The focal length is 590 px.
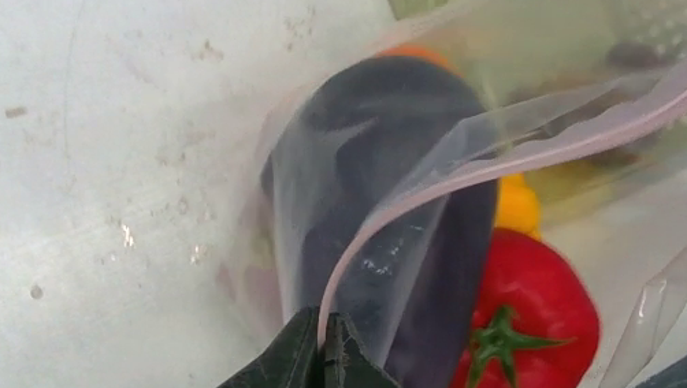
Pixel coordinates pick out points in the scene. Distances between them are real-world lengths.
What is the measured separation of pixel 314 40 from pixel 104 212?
0.610 ft

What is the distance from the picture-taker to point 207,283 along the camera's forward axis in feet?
1.24

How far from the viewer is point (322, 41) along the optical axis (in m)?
0.43

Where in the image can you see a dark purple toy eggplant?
(370,152)

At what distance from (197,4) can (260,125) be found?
90 millimetres

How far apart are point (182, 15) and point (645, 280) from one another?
1.351 ft

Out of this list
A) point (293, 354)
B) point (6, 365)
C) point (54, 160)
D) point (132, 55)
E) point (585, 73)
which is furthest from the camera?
point (585, 73)

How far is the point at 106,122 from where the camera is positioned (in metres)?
0.38

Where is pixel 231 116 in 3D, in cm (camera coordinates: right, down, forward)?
(-7.4, -5.1, 40.3)

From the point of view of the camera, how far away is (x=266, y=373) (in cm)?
9.6

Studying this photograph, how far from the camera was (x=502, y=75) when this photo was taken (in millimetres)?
489

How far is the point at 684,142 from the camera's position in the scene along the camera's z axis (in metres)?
0.46

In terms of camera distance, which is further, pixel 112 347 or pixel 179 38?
pixel 179 38

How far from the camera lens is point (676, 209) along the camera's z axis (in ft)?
1.66

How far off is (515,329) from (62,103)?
0.30 m

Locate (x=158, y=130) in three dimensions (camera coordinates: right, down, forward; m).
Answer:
(-0.119, -0.040, 0.386)

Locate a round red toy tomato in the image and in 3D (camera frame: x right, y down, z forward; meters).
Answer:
(534, 329), at (0.078, 0.056, 0.237)

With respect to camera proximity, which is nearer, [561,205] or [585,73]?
[561,205]

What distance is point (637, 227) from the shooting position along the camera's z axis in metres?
0.49

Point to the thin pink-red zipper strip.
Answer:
[620,133]
